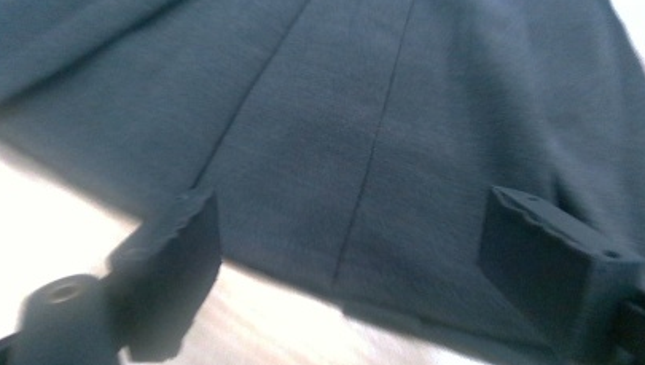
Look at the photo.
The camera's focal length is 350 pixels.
Work out which of point x=160, y=19 and the hem at pixel x=300, y=276 is closer to the camera. Reply in plain English. (Use 'unknown' if it's out of view.) That would be the hem at pixel x=300, y=276.
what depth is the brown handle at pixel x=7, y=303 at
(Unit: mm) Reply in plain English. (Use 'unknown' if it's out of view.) unknown
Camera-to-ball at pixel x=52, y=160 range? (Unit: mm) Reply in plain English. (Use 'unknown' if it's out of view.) unknown
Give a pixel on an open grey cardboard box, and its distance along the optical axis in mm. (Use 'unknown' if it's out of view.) unknown
